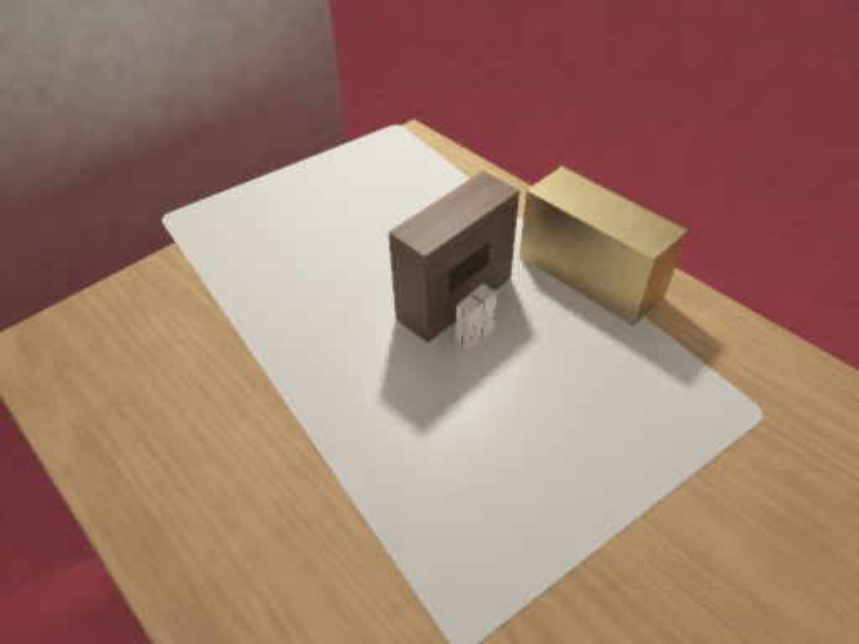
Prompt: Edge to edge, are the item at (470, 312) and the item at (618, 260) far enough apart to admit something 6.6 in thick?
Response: No.

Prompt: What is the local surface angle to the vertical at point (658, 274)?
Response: 1°.

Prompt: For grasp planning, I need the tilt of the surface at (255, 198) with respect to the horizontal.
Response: 0°.

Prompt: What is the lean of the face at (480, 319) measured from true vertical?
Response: 1°.

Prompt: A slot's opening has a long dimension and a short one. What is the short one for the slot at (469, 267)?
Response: 1.3 in.

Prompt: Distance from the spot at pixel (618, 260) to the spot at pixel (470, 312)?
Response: 6.3 in.

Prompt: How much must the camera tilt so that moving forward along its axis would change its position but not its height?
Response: 48°.

